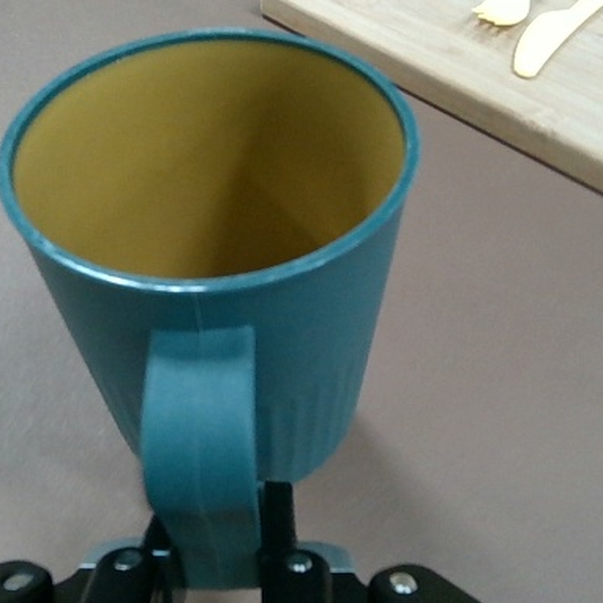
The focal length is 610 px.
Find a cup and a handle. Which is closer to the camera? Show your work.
Cup: pixel (205, 183), depth: about 16.6 cm
Handle: pixel (199, 412), depth: about 9.3 cm
Depths: 9.3 < 16.6
Closer: handle
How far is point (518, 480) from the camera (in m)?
0.20
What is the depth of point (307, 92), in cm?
14.0
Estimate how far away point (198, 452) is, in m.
0.09
